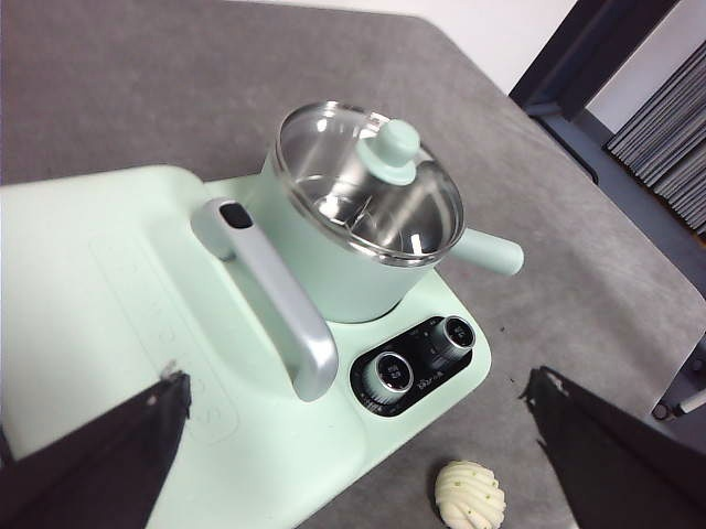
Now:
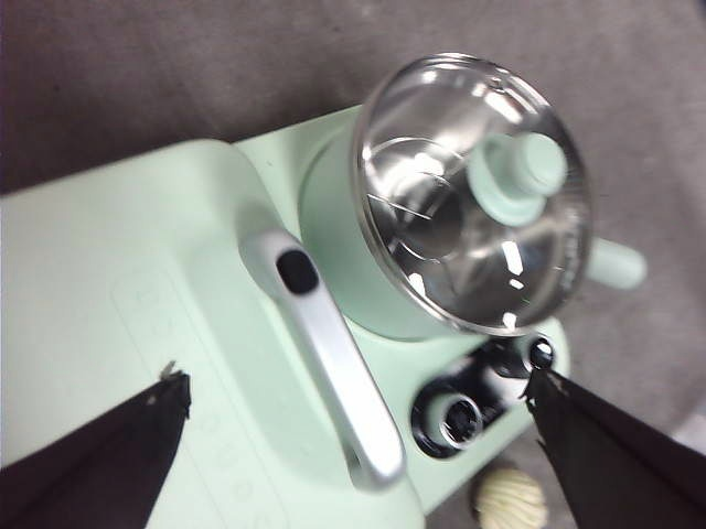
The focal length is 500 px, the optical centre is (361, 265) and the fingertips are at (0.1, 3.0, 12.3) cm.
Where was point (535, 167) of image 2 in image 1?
[398, 136]
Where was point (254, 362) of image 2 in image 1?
[205, 299]
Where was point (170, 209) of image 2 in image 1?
[138, 200]
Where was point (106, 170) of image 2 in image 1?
[90, 177]
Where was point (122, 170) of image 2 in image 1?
[102, 177]
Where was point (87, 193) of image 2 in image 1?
[75, 190]
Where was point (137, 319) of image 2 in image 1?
[109, 262]
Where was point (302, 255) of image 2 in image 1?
[240, 207]
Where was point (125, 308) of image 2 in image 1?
[100, 255]
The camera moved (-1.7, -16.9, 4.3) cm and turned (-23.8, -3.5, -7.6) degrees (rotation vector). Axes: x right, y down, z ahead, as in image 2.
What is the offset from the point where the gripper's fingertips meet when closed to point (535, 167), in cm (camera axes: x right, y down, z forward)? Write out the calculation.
Same point in image 1: (398, 136)
Lens distortion: small
With the camera's turn undone = (398, 136) rotated by (23.8, 3.5, 7.6) degrees = (478, -121)
Disparity in y = -121 - 167 = -288 px
Pixels from centre = -121 - 265 = -386 px
Depth = (focal length * move down - pixels from centre * move ahead) / disparity = (500 * (-16.9) - (-386) * 4.3) / (-288) = (-8450 - (-1659.8)) / (-288) = -6790.2 / (-288) = 23.6 cm
Right of the camera = (x - centre x) * depth / focal length = (535 - 361) * 23.6 / 500 = 8.2 cm
Down from the camera = (y - centre y) * depth / focal length = (167 - 265) * 23.6 / 500 = -4.6 cm
Offset = (right, down, depth) - fingertips = (8.2, -4.6, 23.6) - (0.1, 3.0, 12.3) = (8.1, -7.6, 11.3) cm
Between the fingers? no
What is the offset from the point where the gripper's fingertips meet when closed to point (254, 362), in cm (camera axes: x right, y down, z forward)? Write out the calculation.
Same point in image 1: (205, 299)
Lens distortion: small
With the camera's turn undone = (205, 299) rotated by (23.8, 3.5, 7.6) degrees = (240, 65)
Disparity in y = 65 - 362 = -297 px
Pixels from centre = 65 - 265 = -200 px
Depth = (focal length * move down - pixels from centre * move ahead) / disparity = (500 * (-16.9) - (-200) * 4.3) / (-297) = (-8450 - (-860)) / (-297) = -7590 / (-297) = 25.6 cm
Right of the camera = (x - centre x) * depth / focal length = (254 - 361) * 25.6 / 500 = -5.5 cm
Down from the camera = (y - centre y) * depth / focal length = (362 - 265) * 25.6 / 500 = 5.0 cm
Offset = (right, down, depth) - fingertips = (-5.5, 5.0, 25.6) - (0.1, 3.0, 12.3) = (-5.6, 2.0, 13.3) cm
Between the fingers? no
